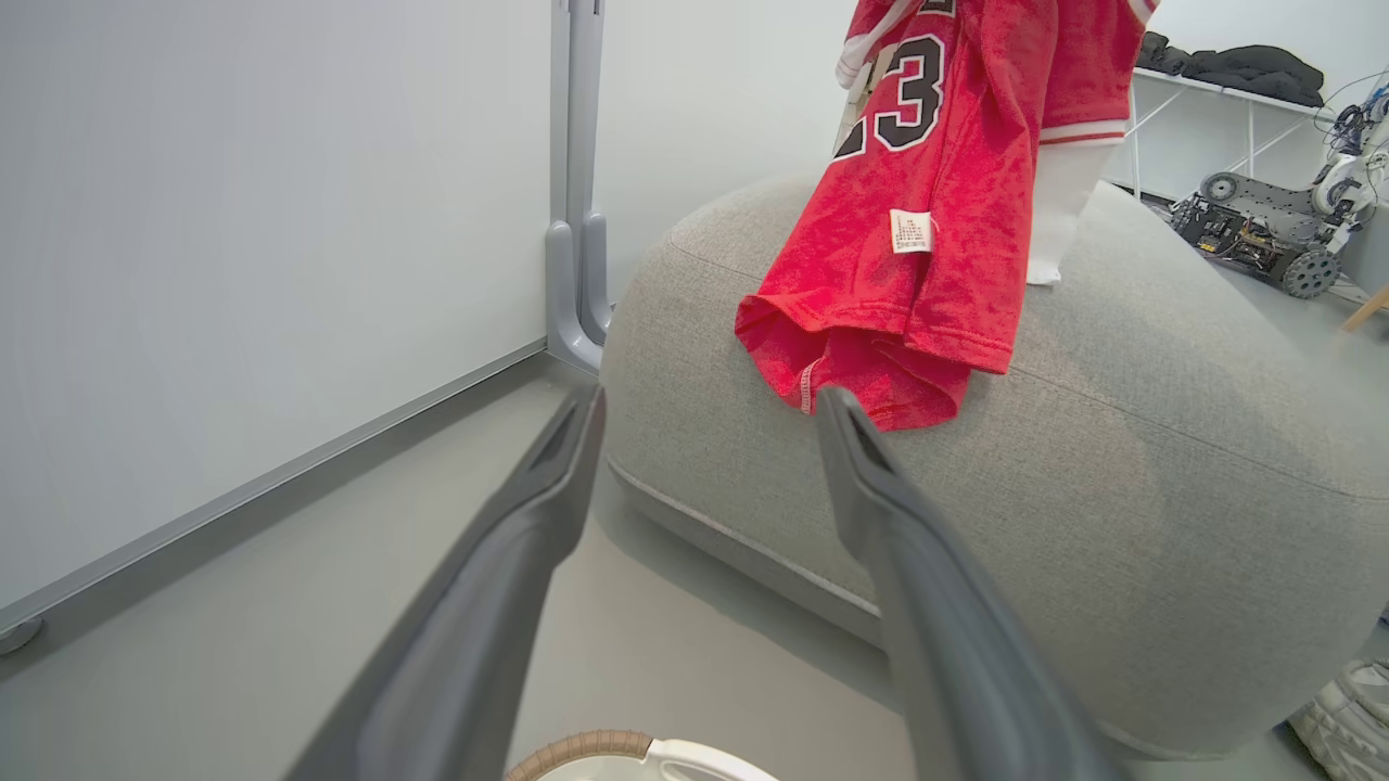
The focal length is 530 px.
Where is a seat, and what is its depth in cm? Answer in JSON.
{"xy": [1138, 488], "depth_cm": 29.9}
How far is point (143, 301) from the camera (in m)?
0.34
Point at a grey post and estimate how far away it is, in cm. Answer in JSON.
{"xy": [576, 217], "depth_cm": 69.8}
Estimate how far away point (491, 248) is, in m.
0.60
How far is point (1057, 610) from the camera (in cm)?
33.5
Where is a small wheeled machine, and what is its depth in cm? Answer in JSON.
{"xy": [1259, 227], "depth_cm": 214.2}
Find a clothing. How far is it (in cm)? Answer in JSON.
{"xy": [922, 164], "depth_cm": 32.1}
